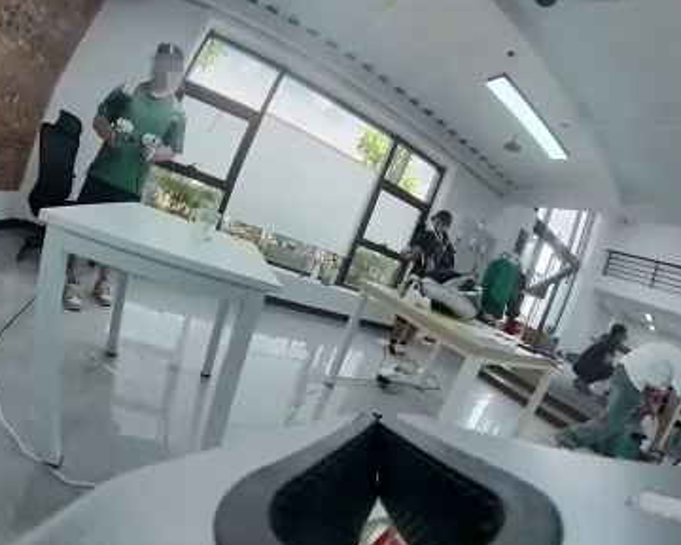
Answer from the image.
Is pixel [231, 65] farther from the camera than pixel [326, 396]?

Yes

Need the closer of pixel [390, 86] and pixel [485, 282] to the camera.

Pixel [390, 86] sits closer.

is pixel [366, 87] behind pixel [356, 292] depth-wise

No

